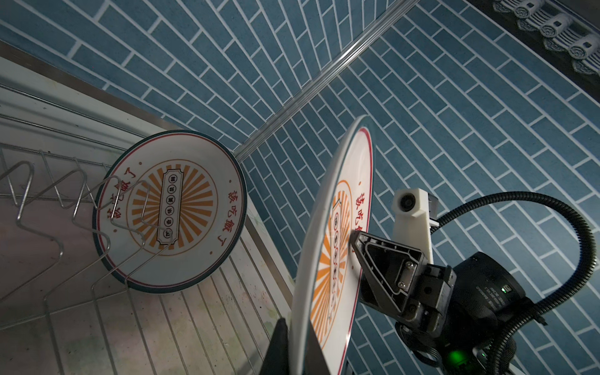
To get the plate at (190, 171) over to the dish rack at (80, 324), would it have to go right or left in the image?

Left.

Can you tell me if the plate at (190, 171) is too wide for a gripper that opens to 9 centimetres? (yes/no)

Yes.

Judging by the image, which way, down or up, should the dish rack at (80, 324) go to reach the plate at (190, 171)?

Up.

